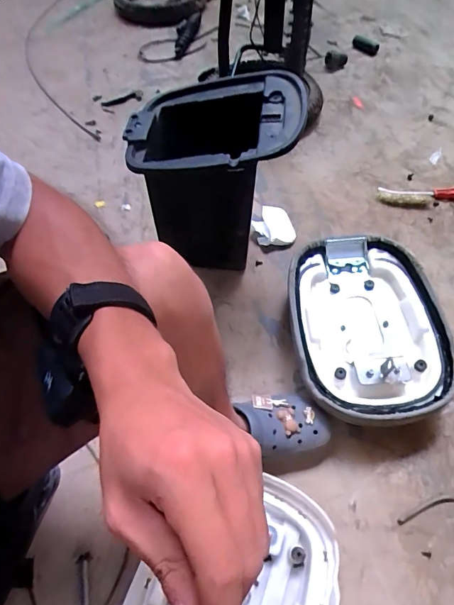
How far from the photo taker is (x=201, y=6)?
1331 mm

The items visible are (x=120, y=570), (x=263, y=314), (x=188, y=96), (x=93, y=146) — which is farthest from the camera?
(x=93, y=146)

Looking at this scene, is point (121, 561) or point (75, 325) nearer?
point (75, 325)

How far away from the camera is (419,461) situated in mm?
702

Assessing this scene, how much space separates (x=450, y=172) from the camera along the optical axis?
1054mm

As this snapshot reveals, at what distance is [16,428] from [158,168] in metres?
0.42

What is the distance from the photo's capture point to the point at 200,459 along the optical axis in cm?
18.3

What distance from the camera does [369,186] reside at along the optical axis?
3.283 ft

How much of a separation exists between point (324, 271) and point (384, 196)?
1.065 feet

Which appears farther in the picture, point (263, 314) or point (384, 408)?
point (263, 314)

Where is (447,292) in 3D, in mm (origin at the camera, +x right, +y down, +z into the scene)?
(463, -21, 868)

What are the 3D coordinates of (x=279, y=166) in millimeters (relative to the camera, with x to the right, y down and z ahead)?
(135, -353, 1060)

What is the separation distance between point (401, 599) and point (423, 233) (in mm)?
715

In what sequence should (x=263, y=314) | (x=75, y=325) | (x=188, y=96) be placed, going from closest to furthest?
(x=75, y=325) < (x=188, y=96) < (x=263, y=314)

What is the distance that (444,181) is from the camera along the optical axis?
3.412 ft

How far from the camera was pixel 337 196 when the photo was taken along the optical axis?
98.8cm

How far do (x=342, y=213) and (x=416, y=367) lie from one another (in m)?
0.41

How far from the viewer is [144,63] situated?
1.26 metres

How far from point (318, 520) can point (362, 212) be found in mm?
658

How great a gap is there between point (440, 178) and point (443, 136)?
13.7 centimetres

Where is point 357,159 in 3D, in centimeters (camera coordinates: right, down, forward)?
(32.4, -35.6, 101.7)

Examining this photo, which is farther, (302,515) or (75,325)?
(302,515)

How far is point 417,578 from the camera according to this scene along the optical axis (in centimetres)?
62.0
